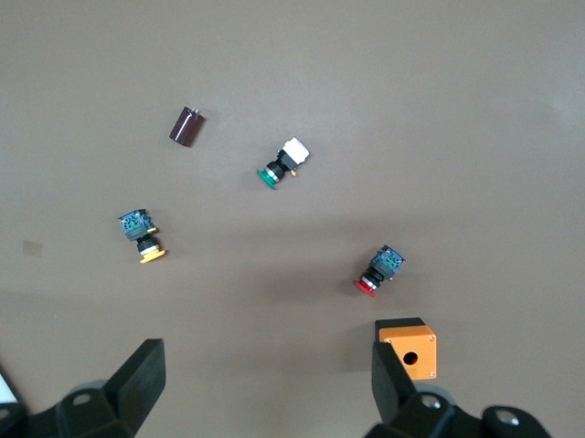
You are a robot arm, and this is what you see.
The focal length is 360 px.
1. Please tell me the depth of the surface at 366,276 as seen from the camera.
54.9 centimeters from the camera.
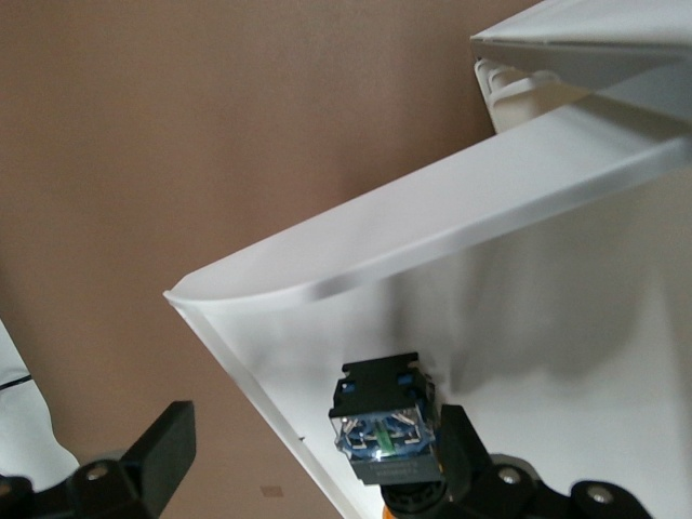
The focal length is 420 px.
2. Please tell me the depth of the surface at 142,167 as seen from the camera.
37.1 centimeters from the camera.
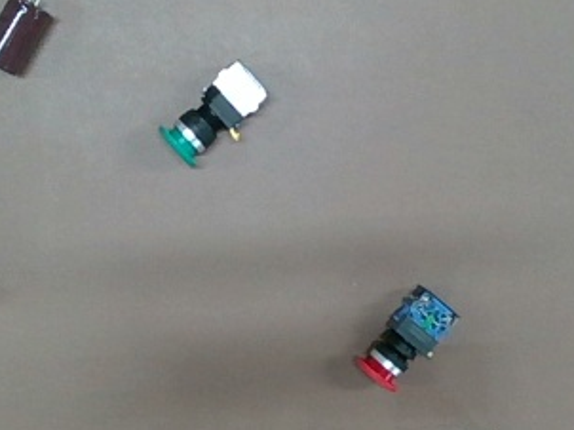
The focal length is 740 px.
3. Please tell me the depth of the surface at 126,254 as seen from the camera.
55.5 centimeters from the camera.
